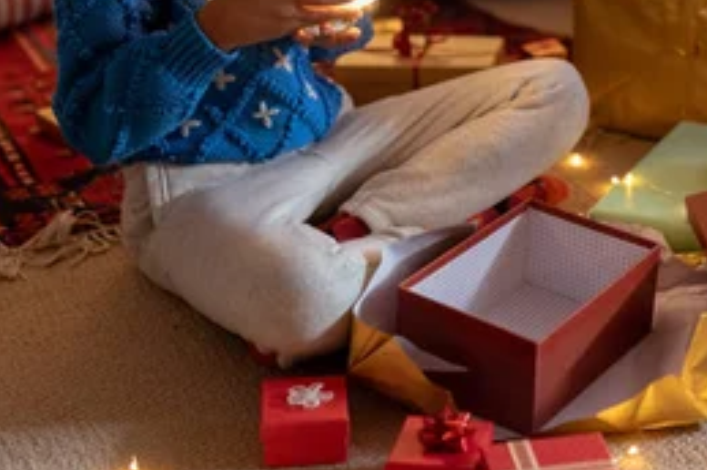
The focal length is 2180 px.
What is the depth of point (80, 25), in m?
2.159
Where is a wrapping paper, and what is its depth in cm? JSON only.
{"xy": [615, 397], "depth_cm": 209.9}
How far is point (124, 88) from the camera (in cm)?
213.4
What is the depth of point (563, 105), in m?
2.399
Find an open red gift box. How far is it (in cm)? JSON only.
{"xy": [533, 310], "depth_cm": 221.5}
